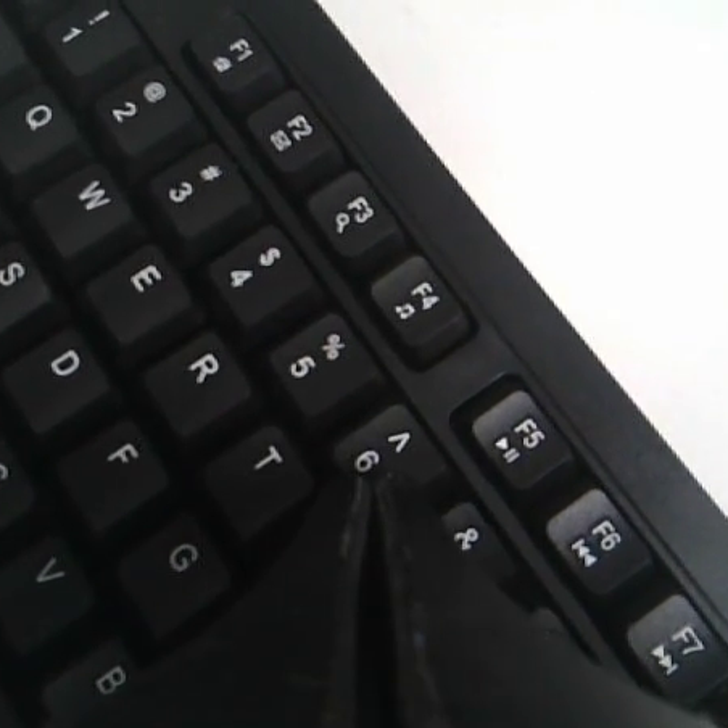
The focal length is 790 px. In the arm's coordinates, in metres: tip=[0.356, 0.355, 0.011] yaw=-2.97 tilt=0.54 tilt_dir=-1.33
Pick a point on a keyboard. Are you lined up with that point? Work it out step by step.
Keyboard: at (171, 281)
Going straight down, the gripper lands at: (371, 573)
Offset right in the picture ~ -0.035 m
Offset up in the picture ~ 0.048 m
Picture right, in the arm's axes = (cos(yaw), sin(yaw)) = (cos(-2.97), sin(-2.97)) = (-0.985, -0.171)
Picture up, in the arm's axes = (-sin(yaw), cos(yaw)) = (0.171, -0.985)
Move = offset right * picture right + offset up * picture up = -0.035 * (-0.985, -0.171) + 0.048 * (0.171, -0.985) = (0.043, -0.041) m
Target = tip + move = (0.356, 0.355) + (0.043, -0.041) = (0.399, 0.314) m
Length of the move = sqrt(0.043**2 + (-0.041)**2) = 0.059 m
Lined up (within 0.02 m)? 0.059 >= 0.02, so no
